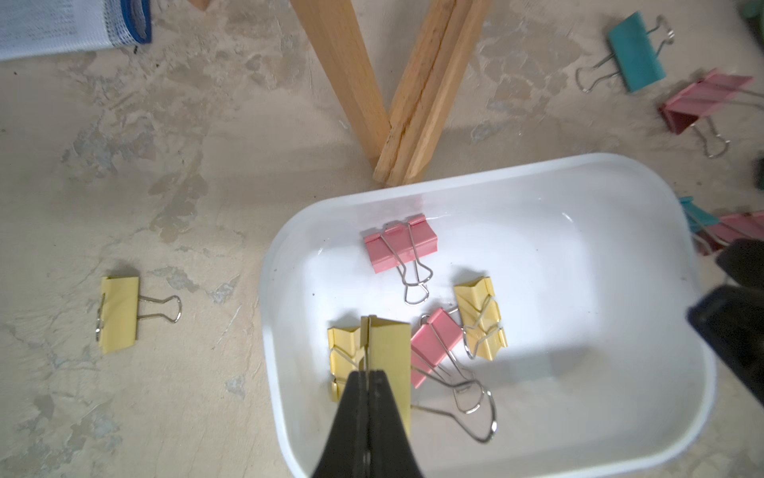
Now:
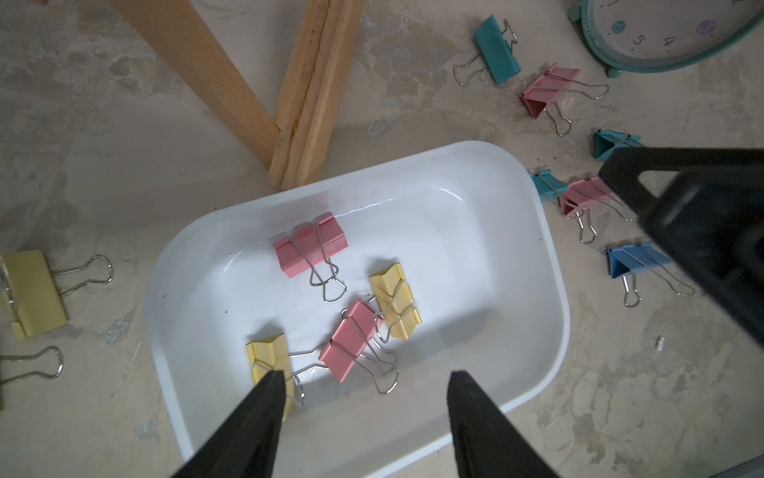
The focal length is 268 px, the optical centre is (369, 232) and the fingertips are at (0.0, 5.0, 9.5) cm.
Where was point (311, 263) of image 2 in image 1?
[398, 262]
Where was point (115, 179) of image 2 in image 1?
[238, 161]
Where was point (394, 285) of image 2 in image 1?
[482, 300]
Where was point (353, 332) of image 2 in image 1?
[433, 340]
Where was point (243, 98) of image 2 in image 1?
[370, 93]
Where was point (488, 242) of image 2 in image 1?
[600, 272]
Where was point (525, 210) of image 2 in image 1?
[665, 242]
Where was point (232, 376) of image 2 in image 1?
[312, 356]
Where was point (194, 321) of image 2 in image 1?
[290, 298]
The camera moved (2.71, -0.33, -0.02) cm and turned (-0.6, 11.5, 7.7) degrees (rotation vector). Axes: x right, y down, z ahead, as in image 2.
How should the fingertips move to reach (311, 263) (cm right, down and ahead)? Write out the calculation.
Match in image 1: (398, 262)
Lens distortion: small
With the camera's turn undone = (398, 262) rotated by (0.6, -11.5, -7.7) degrees = (348, 259)
Shift in x = 348 - 311 = 37 px
Pixels from centre = 348 - 369 = -21 px
Depth = (focal length × move right - pixels from centre × move ahead) / shift = (268 × 2.71 - (-21) × (-0.02)) / 37 = (726.28 - 0.42) / 37 = 725.86 / 37 = 19.6 cm
Right of the camera = (x - centre x) × depth / focal length = (311 - 369) × 19.6 / 268 = -4.2 cm
Down from the camera = (y - centre y) × depth / focal length = (263 - 232) × 19.6 / 268 = 2.3 cm
Offset = (right, down, depth) - fingertips = (-4.2, 2.3, 19.6) - (0.0, 5.0, 9.5) = (-4.2, -2.7, 10.1) cm
Would closing now pinch that exact spot? no
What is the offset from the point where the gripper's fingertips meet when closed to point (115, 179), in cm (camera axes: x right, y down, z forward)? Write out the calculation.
Match in image 1: (238, 161)
Lens distortion: small
With the camera's turn undone = (238, 161) rotated by (0.6, -11.5, -7.7) degrees = (152, 173)
Shift in x = 152 - 115 = 37 px
Pixels from centre = 152 - 369 = -217 px
Depth = (focal length × move right - pixels from centre × move ahead) / shift = (268 × 2.71 - (-217) × (-0.02)) / 37 = (726.28 - 4.34) / 37 = 721.94 / 37 = 19.5 cm
Right of the camera ≈ -18.6 cm
Down from the camera ≈ -3.6 cm
Offset = (right, down, depth) - fingertips = (-18.6, -3.6, 19.5) - (0.0, 5.0, 9.5) = (-18.6, -8.6, 10.0) cm
Would closing now pinch that exact spot? no
